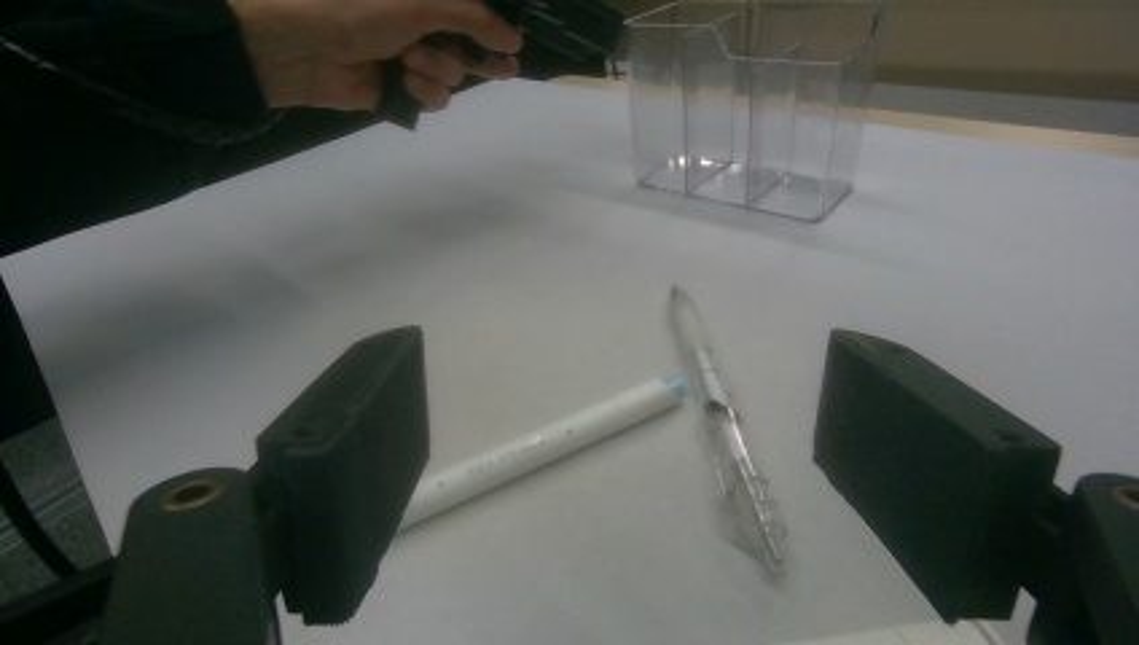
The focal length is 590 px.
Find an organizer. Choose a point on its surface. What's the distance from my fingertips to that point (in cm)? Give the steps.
Where the fingertips would meet: pixel (615, 356), depth ≈ 11.2 cm
Organizer: pixel (748, 71), depth ≈ 30.3 cm
Forward = object depth − fingertip depth = 30.3 − 11.2 = 19.1 cm
Right of the fingertips ≈ 8.4 cm
Down from the fingertips ≈ -13.7 cm
Total distance = √(forward² + right² + down²) = √(19.1² + 8.4² + (-13.7)²) = 25.0 cm
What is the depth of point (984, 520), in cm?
6.6
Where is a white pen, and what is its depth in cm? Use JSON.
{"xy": [748, 503], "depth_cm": 18.7}
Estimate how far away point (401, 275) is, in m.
0.337
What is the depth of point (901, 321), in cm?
25.2
